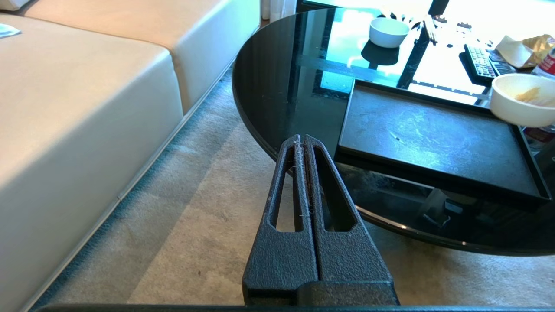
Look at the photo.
Let me know the depth of the spot at x=218, y=30. roughly 109.5 cm
Let me know the depth of the sofa at pixel x=86, y=108. roughly 60.0 cm
Let me know the depth of the carpet at pixel x=195, y=225. roughly 89.0 cm
Let me know the depth of the spot at x=131, y=128. roughly 73.8 cm
Let me know the depth of the spot at x=212, y=149. roughly 111.5 cm
Let me know the depth of the spot at x=522, y=255. roughly 41.6 cm
What's the depth of the spot at x=196, y=240 in this frame? roughly 85.6 cm
